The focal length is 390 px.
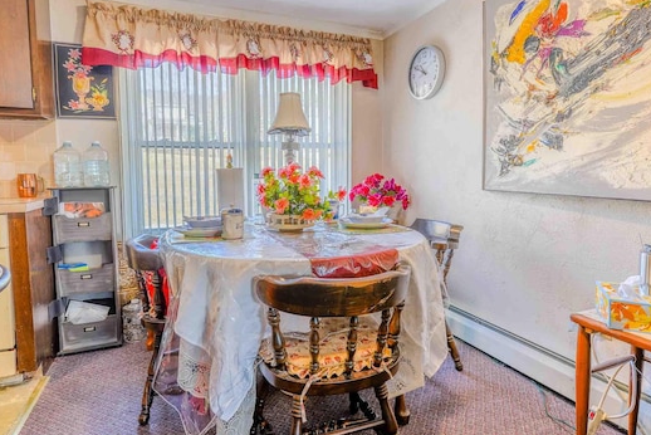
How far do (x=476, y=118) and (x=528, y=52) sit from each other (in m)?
0.51

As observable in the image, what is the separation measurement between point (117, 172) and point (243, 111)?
105cm

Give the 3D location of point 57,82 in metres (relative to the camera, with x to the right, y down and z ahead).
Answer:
(-1.82, -0.92, 2.54)

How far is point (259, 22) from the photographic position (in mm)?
3005

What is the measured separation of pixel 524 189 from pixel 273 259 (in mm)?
1538

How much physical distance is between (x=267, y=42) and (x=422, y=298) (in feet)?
7.65

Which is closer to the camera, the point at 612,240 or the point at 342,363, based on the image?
the point at 342,363

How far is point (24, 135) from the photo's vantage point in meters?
2.51

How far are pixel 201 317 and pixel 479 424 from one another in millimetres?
1356

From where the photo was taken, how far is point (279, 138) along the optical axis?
10.5ft

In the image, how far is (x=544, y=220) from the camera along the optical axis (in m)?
2.15

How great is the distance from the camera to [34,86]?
2.27m

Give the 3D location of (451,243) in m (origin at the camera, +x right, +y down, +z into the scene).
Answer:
(0.73, 0.15, 2.31)

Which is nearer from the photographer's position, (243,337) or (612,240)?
(243,337)

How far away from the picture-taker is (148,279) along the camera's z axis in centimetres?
188

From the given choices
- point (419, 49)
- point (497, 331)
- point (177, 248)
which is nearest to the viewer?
point (177, 248)

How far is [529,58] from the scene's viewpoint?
209 cm

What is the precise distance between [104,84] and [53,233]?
3.54 feet

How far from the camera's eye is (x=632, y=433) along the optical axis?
5.68ft

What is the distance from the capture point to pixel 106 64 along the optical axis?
8.46ft

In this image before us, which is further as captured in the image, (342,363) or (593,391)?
(593,391)

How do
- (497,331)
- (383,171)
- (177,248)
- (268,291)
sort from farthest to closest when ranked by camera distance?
1. (383,171)
2. (497,331)
3. (177,248)
4. (268,291)

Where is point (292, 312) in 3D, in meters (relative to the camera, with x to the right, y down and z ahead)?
(-0.10, 0.29, 1.22)
